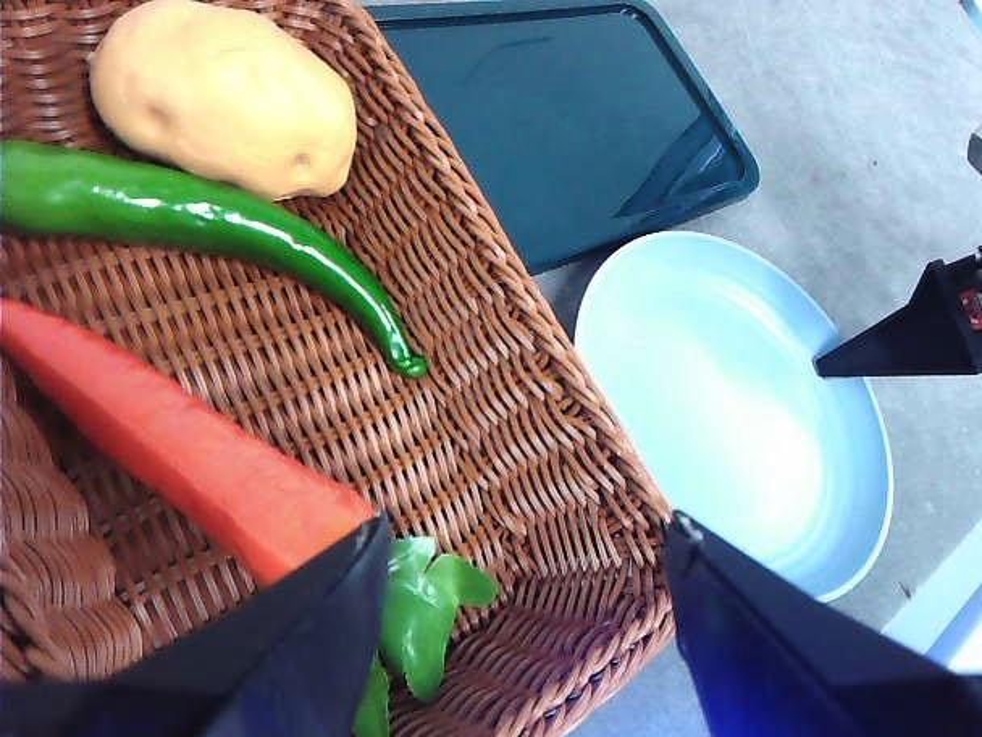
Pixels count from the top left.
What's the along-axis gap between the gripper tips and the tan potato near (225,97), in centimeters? 16.0 cm from the fingertips.
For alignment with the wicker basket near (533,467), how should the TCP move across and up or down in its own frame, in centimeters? Move the gripper 0.1 cm right and 5.8 cm down.
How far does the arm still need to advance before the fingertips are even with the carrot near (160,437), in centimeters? Still 9.9 cm.
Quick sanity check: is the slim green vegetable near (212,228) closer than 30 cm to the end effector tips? Yep
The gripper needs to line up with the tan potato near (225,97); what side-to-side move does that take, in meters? Around 0.103 m left.
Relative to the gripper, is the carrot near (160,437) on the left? Yep
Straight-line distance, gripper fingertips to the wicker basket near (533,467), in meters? 0.162 m in a straight line.
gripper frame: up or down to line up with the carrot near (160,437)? In the end effector's frame, pointing straight at the carrot near (160,437) requires the gripper to move down.
